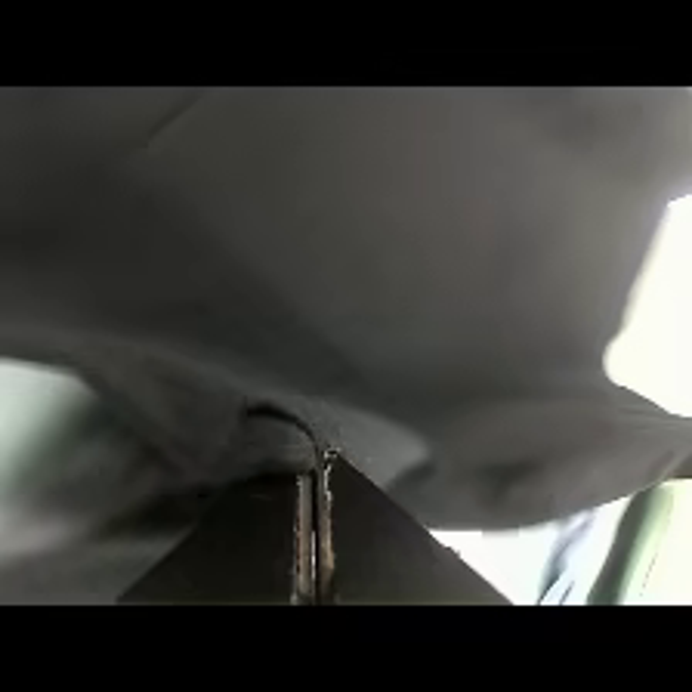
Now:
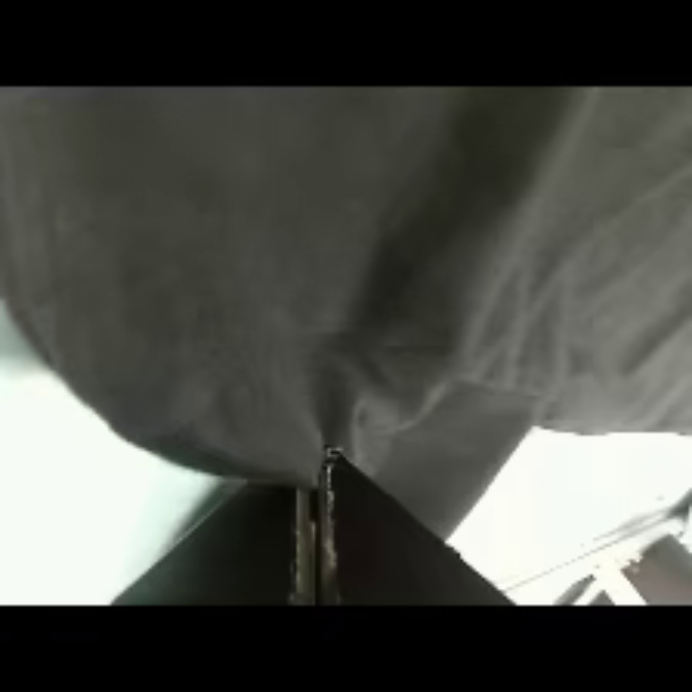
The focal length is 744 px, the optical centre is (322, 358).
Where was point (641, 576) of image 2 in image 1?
out of view
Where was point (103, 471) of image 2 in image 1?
out of view
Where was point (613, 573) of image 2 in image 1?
out of view
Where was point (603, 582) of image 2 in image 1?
out of view
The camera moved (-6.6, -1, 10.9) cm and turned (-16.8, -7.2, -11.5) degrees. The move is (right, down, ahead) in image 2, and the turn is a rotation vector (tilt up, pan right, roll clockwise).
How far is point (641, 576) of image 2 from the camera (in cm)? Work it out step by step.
In image 1: out of view, so can't triangulate
Estimated depth ≈ 62.9 cm
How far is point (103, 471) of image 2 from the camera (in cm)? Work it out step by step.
In image 1: out of view, so can't triangulate
Estimated depth ≈ 18.1 cm
